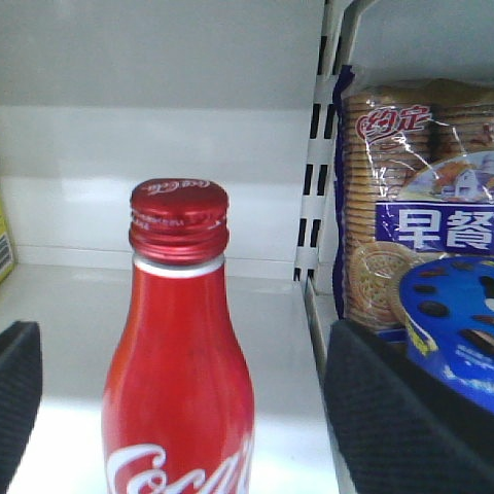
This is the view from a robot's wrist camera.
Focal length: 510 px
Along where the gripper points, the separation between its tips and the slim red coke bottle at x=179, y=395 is 1.6 cm.
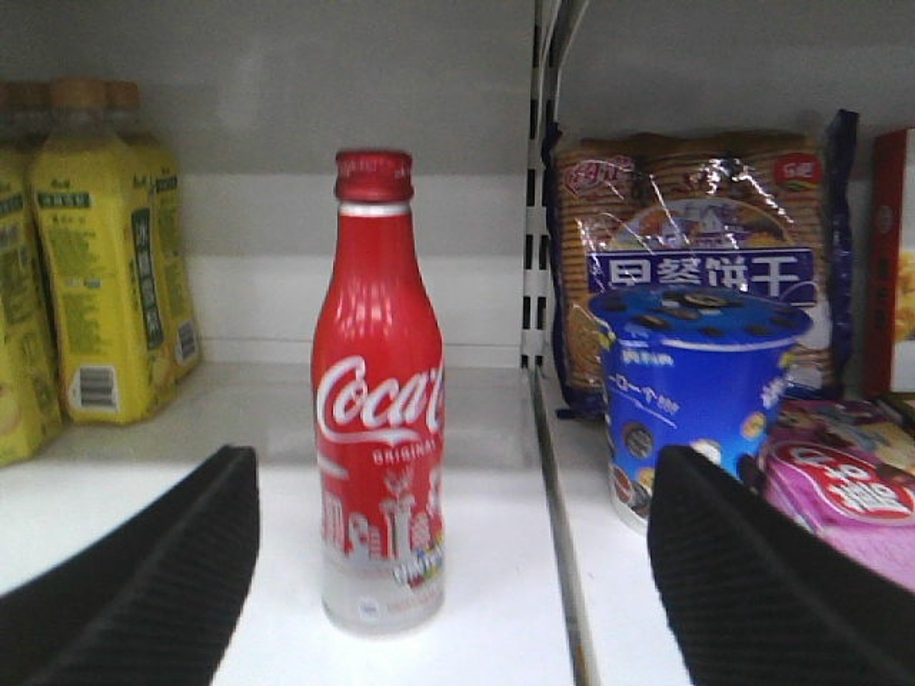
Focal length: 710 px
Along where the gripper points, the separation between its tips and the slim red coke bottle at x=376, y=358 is 12.8 cm.
